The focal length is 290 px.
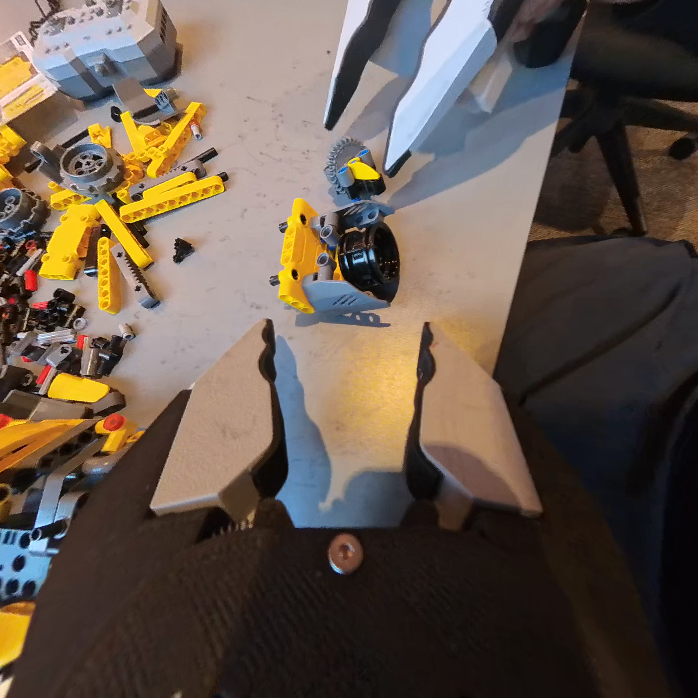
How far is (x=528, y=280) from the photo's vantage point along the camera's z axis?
0.26 m

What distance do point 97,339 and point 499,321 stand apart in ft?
0.76

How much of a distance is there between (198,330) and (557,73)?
0.921 feet

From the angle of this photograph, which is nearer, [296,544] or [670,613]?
[296,544]

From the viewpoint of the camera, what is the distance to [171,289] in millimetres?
186

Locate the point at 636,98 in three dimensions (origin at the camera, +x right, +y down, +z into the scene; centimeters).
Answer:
(73.3, -63.9, 74.7)

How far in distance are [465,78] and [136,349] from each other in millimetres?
222

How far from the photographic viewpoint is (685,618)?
0.16m

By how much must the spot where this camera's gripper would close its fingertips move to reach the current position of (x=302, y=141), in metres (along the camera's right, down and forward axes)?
(-0.032, -0.131, 0.054)

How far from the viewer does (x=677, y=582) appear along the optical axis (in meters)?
0.17

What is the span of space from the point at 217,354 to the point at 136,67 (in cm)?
25.1

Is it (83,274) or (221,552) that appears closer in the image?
(221,552)

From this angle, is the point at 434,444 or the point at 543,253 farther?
the point at 543,253

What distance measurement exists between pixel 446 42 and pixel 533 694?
194 mm

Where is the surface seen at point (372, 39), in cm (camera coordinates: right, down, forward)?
(1.2, -16.4, 15.5)

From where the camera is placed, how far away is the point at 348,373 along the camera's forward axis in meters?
0.15

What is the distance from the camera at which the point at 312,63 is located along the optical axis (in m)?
0.23

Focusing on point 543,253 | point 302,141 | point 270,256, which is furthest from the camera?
point 543,253

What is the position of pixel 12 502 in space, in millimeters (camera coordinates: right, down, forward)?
(-150, 69, 131)

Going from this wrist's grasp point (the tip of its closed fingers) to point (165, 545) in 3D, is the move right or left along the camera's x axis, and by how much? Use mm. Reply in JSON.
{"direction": "left", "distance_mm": 34}

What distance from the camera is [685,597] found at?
16.4 cm

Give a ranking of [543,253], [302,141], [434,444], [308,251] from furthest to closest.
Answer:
[543,253], [302,141], [308,251], [434,444]

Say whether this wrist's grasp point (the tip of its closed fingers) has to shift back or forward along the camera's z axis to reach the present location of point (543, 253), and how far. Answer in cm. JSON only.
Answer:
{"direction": "forward", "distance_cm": 12.4}

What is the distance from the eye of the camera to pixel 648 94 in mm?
521

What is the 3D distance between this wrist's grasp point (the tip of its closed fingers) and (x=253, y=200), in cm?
11.5

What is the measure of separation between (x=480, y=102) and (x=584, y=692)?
0.22 meters

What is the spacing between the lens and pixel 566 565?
0.170ft
